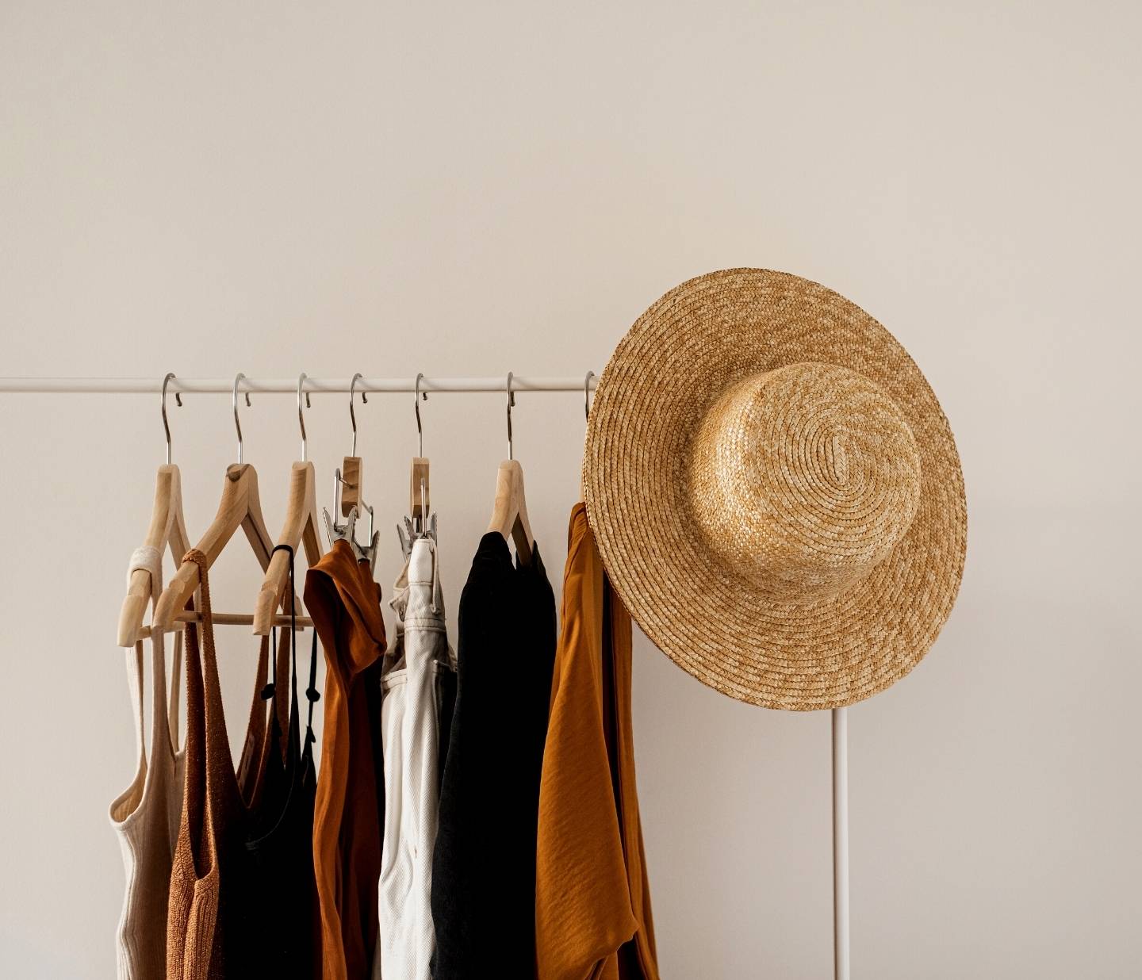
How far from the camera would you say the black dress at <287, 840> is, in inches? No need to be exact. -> 43
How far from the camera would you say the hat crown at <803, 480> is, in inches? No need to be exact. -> 42
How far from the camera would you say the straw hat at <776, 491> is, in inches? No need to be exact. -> 42
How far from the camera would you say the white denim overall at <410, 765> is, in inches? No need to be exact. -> 43
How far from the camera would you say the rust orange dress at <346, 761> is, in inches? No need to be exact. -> 43
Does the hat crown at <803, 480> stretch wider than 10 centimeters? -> Yes.
